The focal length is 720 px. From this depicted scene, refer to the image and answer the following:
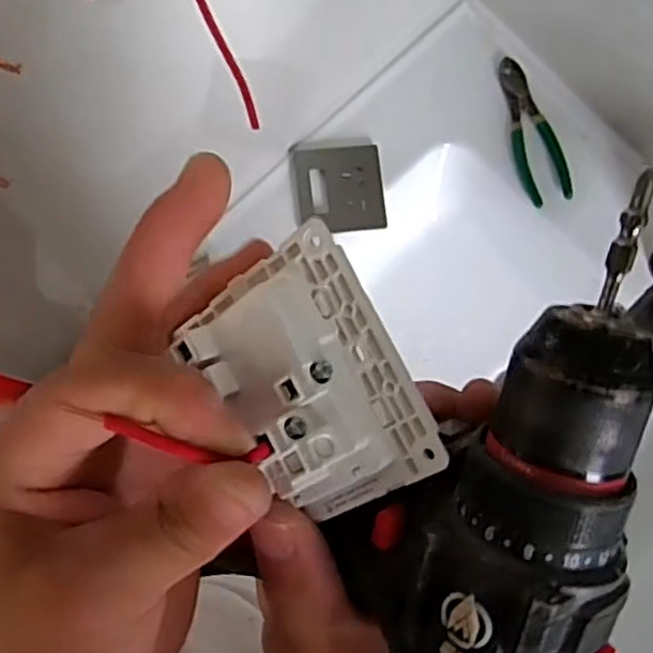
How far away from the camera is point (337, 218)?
0.720 meters

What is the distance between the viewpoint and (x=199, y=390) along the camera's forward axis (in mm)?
197

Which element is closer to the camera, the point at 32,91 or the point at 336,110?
the point at 32,91

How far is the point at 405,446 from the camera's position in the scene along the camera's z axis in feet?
0.691

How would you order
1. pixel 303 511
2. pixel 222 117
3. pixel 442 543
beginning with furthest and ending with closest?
pixel 222 117 → pixel 303 511 → pixel 442 543

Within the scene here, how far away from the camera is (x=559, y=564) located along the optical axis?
0.610ft

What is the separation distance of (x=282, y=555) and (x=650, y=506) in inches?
23.56

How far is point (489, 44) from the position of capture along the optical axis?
2.456 feet

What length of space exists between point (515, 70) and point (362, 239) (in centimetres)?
23.4

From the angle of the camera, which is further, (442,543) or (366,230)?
(366,230)

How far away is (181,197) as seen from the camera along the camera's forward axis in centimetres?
21.6

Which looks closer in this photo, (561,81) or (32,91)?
(32,91)

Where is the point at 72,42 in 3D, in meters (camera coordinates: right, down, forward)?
(-0.200, -0.224, 0.593)

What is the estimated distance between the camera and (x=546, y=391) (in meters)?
0.188

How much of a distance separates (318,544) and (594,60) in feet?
2.167

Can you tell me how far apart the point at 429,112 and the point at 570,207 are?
16.9cm

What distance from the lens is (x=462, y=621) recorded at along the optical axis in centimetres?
19.5

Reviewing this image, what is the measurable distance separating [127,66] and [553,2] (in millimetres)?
423

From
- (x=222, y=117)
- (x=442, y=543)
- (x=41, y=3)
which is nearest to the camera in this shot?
(x=442, y=543)

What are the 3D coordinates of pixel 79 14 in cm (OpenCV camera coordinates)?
(-19.2, -24.2, 58.6)

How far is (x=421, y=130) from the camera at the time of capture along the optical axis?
72.9 cm

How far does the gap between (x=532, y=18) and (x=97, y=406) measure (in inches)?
27.95

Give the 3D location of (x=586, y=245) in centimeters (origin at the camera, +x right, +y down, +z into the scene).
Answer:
(26.1, -8.1, 72.3)
